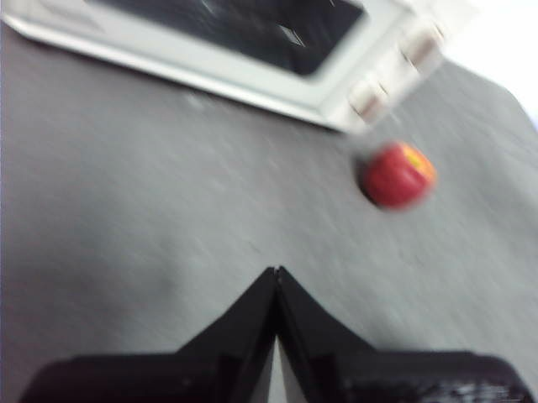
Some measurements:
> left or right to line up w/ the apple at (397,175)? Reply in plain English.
In the photo, the apple at (397,175) is found to the right of the gripper.
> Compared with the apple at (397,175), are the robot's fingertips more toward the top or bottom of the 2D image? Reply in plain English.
The robot's fingertips are nearer the bottom of the 2D image than the apple at (397,175).
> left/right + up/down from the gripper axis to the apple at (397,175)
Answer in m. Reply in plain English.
Aligning the claw with the apple at (397,175) in gripper coordinates takes 0.132 m to the right and 0.048 m down.
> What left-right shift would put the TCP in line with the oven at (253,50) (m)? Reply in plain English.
With respect to the gripper tips, the lateral displacement of the oven at (253,50) is 0.021 m to the left.
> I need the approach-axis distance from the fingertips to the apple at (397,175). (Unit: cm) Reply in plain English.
The forward distance from the fingertips along the gripper's axis to the apple at (397,175) is 29.5 cm.
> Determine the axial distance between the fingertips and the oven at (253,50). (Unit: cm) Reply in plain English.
The remaining forward travel before the fingers are even with the oven at (253,50) is 27.3 cm.
